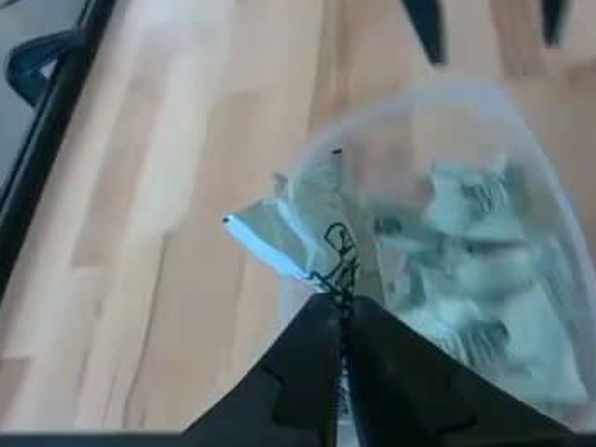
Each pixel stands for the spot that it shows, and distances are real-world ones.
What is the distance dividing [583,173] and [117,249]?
9.55 inches

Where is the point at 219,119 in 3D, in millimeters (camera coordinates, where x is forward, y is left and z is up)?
(338, 49, 64)

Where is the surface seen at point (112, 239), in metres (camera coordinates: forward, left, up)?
(0.325, 0.110, -0.010)

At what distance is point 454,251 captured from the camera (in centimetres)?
18.7

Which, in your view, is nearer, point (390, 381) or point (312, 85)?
point (390, 381)

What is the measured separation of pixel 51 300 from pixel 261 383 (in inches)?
11.41

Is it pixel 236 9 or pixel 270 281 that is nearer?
pixel 270 281

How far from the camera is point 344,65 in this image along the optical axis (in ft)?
1.02

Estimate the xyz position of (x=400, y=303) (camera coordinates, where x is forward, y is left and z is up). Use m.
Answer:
(0.181, -0.034, -0.027)

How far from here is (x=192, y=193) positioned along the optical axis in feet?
1.03

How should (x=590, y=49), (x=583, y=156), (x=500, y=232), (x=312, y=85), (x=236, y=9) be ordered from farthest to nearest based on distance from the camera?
(x=236, y=9) > (x=312, y=85) > (x=590, y=49) > (x=583, y=156) > (x=500, y=232)

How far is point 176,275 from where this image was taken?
0.29 metres

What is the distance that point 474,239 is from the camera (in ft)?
0.62

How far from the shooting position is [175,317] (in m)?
0.27

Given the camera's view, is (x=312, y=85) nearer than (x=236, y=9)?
Yes

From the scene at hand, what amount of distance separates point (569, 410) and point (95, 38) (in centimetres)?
44.3

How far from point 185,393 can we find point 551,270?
16.5 centimetres

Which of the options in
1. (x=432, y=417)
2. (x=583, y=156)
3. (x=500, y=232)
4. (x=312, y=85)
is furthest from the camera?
(x=312, y=85)

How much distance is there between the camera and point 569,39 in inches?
9.92

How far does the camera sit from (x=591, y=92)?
0.766ft

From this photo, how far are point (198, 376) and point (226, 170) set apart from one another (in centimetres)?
11.8

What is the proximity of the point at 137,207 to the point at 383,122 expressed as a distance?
15.4 centimetres

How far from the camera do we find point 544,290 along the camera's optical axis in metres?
0.16
